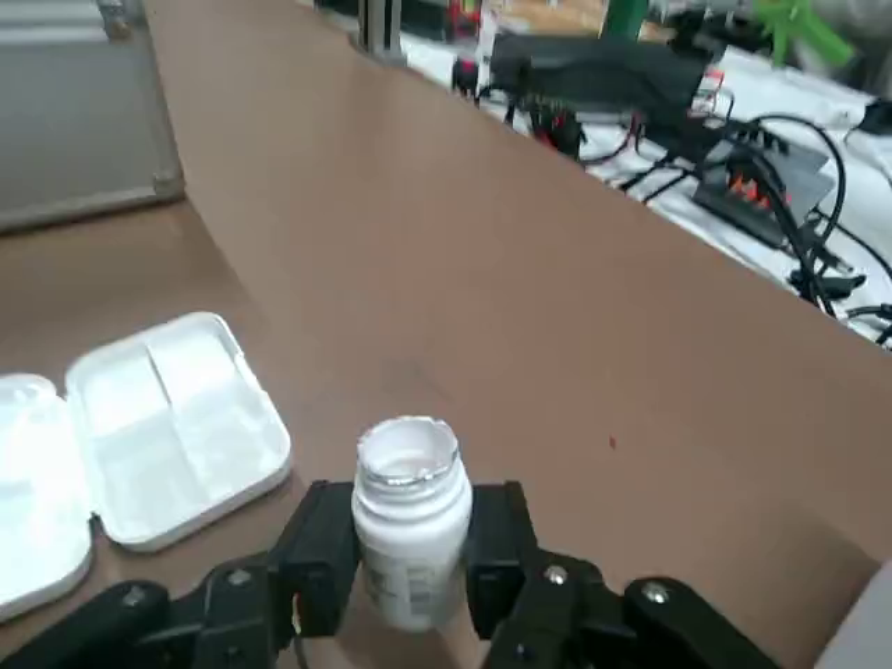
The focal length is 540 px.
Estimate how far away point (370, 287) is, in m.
0.350
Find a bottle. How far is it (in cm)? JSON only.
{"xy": [410, 524], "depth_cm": 11.7}
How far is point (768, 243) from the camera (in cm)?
47.8
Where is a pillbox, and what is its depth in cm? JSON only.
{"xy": [138, 431], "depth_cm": 23.4}
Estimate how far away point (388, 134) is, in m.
0.523
